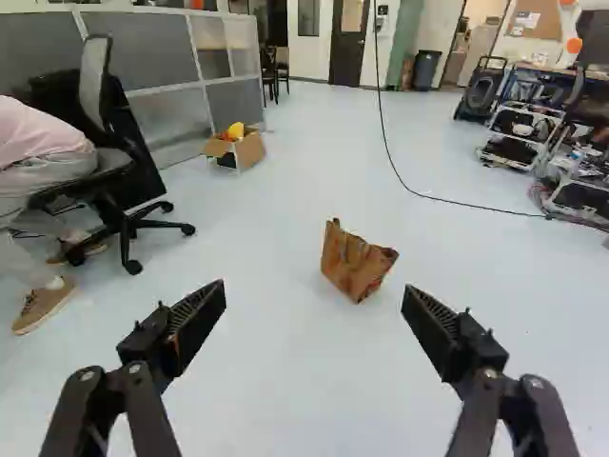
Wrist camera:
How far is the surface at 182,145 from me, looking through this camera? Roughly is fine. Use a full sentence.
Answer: Relative to the camera, the surface at 182,145 sits at a depth of 225 cm.
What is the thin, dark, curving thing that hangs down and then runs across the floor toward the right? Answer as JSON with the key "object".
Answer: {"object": "cable"}
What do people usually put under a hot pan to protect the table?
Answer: A trivet
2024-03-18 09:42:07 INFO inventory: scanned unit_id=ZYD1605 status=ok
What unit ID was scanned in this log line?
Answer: ZYD1605
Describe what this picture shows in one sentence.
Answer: An open two-fingered gripper faces a crumpled brown bag on a pale, smooth floor in a workshop-like room, with a person sitting in an office chair on the left.
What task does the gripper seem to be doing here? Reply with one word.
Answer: Grasping
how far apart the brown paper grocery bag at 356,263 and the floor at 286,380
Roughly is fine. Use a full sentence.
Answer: The brown paper grocery bag at 356,263 and the floor at 286,380 sit about 55 cm from each other.
